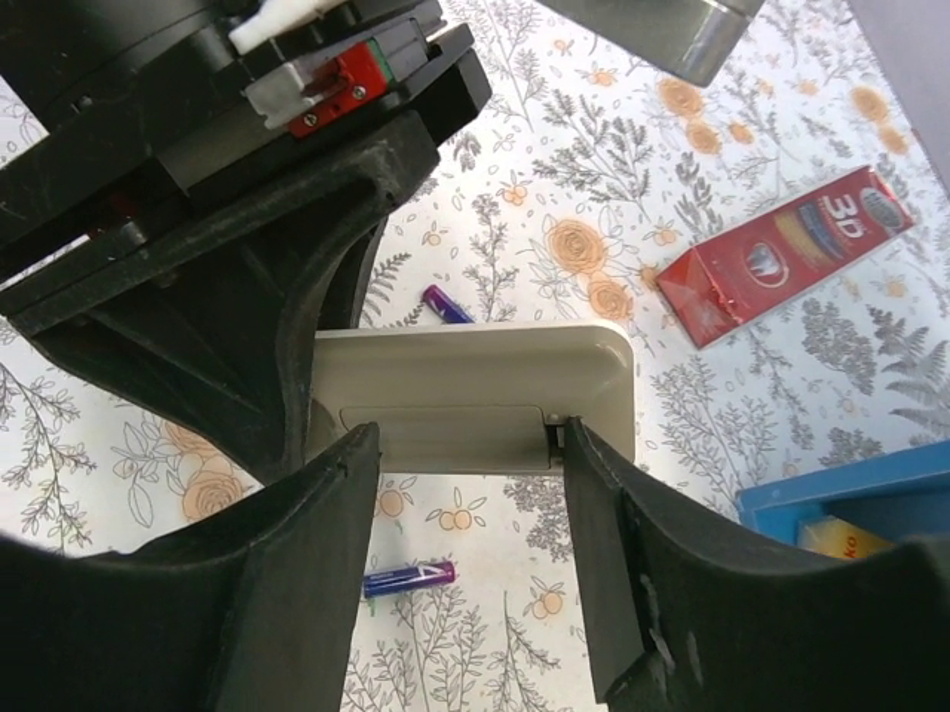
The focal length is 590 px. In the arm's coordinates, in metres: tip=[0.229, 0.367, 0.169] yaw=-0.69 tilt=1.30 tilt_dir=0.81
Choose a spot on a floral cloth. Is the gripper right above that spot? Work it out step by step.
Floral cloth: at (598, 166)
Where the gripper would land: (468, 438)
Offset right in the picture ≈ 0.126 m
Offset up in the picture ≈ 0.244 m
Picture right, in the arm's axes = (cos(yaw), sin(yaw)) = (cos(-0.69), sin(-0.69)) = (0.771, -0.637)
Picture up, in the arm's axes = (-sin(yaw), cos(yaw)) = (0.637, 0.771)
Move = offset right × picture right + offset up × picture up = 0.126 × (0.771, -0.637) + 0.244 × (0.637, 0.771) = (0.253, 0.108) m
New position = tip + move = (0.229, 0.367) + (0.253, 0.108) = (0.482, 0.475) m
Length of the move = √(0.253² + 0.108²) = 0.275 m
Lined up (within 0.02 m)? 0.275 ≥ 0.02, so no
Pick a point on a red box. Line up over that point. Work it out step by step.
Red box: at (760, 263)
Where the gripper would land: (468, 438)
Offset right in the picture ≈ 0.209 m
Offset up in the picture ≈ 0.157 m
Picture right, in the arm's axes = (cos(yaw), sin(yaw)) = (cos(-0.69), sin(-0.69)) = (0.771, -0.637)
Picture up, in the arm's axes = (-sin(yaw), cos(yaw)) = (0.637, 0.771)
Move = offset right × picture right + offset up × picture up = 0.209 × (0.771, -0.637) + 0.157 × (0.637, 0.771) = (0.261, -0.012) m
New position = tip + move = (0.229, 0.367) + (0.261, -0.012) = (0.490, 0.355) m
Length of the move = √(0.261² + (-0.012)²) = 0.261 m
Already lined up (within 0.02 m)? 0.261 ≥ 0.02, so no
